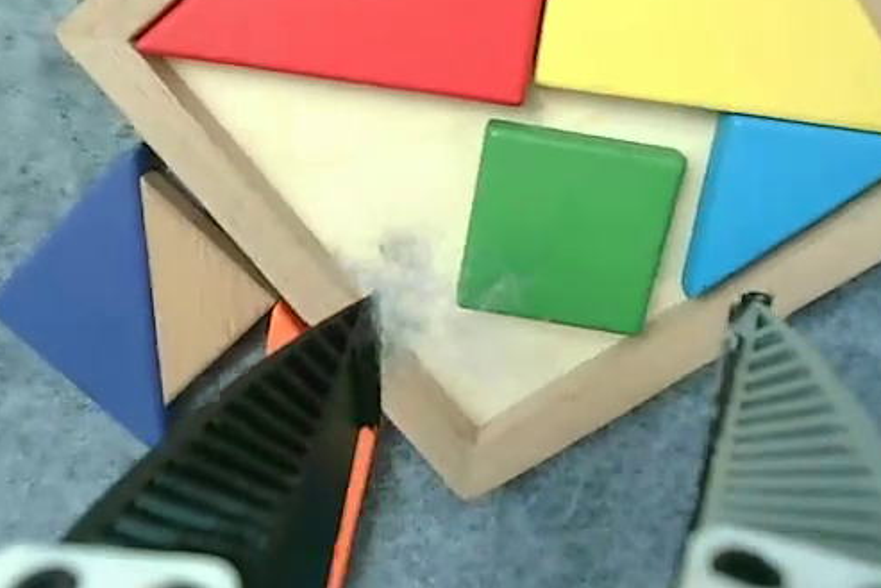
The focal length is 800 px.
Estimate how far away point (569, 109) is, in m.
0.14
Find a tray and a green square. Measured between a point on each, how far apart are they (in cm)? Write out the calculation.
Tray: pixel (599, 379), depth ≈ 15.9 cm
Green square: pixel (572, 226), depth ≈ 14.7 cm
Difference in the image plane ≈ 3.1 cm
Depth difference = 15.9 - 14.7 = 1.2 cm
Distance = √(difference in the image plane² + depth difference²) = √(3.1² + 1.2²) = 3.3 cm
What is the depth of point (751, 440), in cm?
9.1
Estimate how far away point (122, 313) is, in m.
0.16
